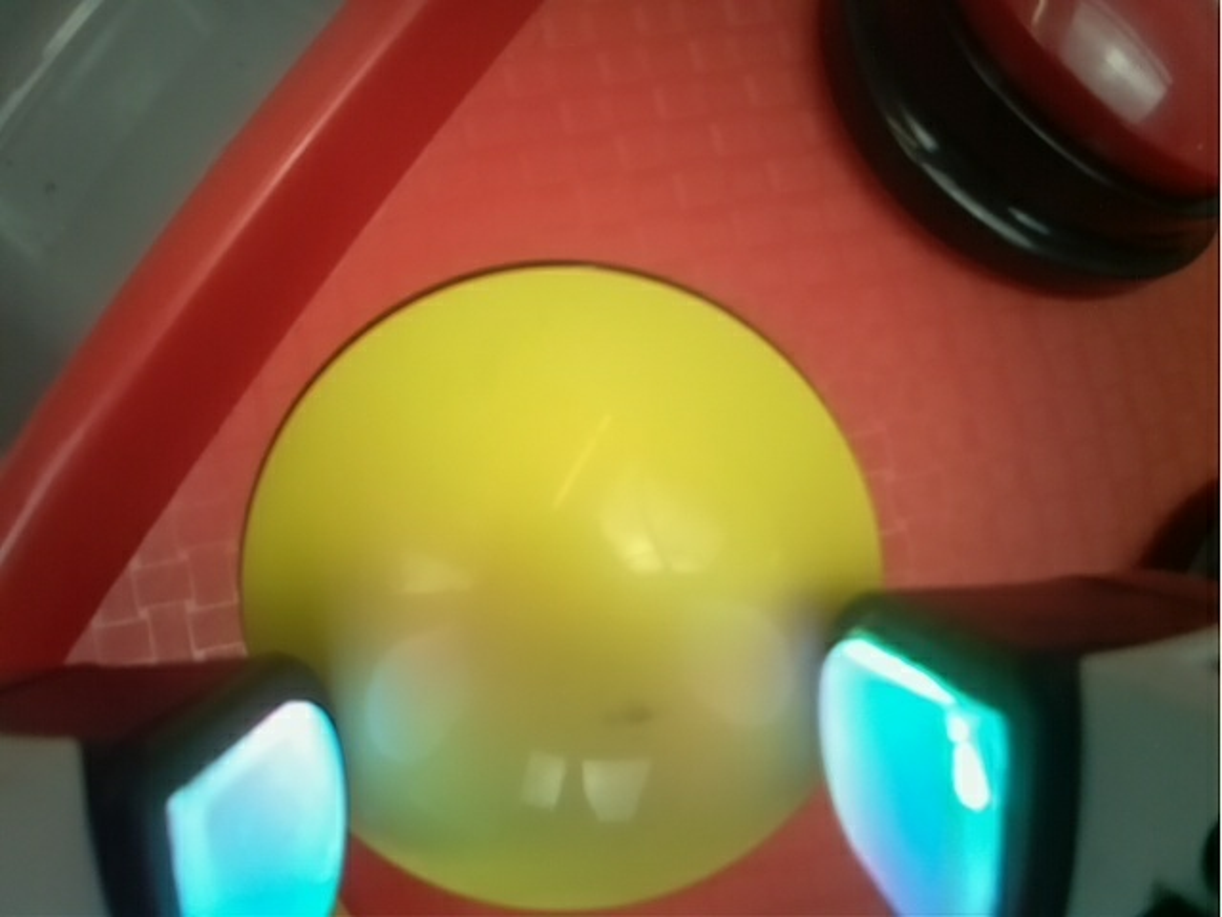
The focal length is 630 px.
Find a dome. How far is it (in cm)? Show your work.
Pixel: (573, 537)
Edge pixels: (411, 302), (729, 864)
Size in the image = √((729 - 411)² + (864 - 302)²) = 646 px
Physical size ≈ 6.9 cm
Distance from the camera = focal length × physical size / size in the image = 630 × 6.9 / 646 = 6.7 cm
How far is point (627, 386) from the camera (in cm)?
6.7
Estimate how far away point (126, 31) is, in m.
0.11
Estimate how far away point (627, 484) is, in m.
0.06
